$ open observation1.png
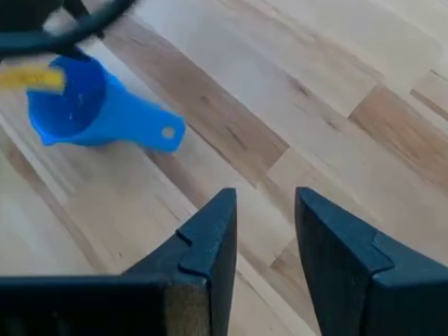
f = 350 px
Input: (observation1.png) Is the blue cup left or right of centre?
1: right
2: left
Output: 2
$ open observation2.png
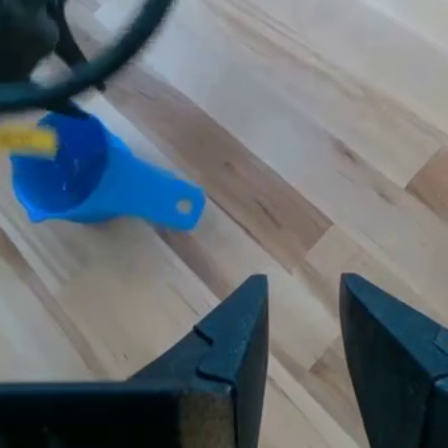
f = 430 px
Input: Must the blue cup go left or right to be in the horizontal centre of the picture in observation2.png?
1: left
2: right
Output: 2
